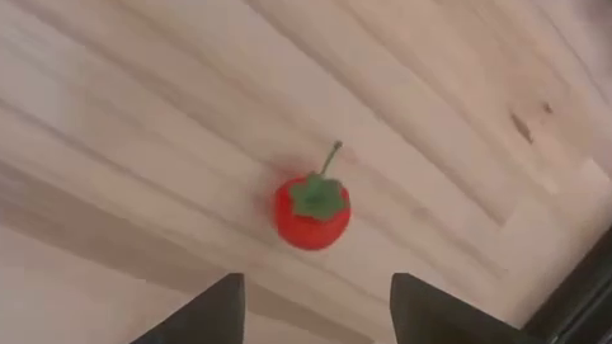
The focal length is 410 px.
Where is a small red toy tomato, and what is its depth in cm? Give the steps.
Location: (311, 198)
Edges: (274, 203), (347, 192)
Apparent size = sqrt((347 - 274)**2 + (203 - 192)**2) = 74 px
Real size ~ 3.6 cm
Depth = focal length * real size / apparent size = 410 * 3.6 / 74 = 19.9 cm
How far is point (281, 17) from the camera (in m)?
0.19
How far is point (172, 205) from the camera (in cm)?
20.7
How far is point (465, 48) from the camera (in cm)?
22.0
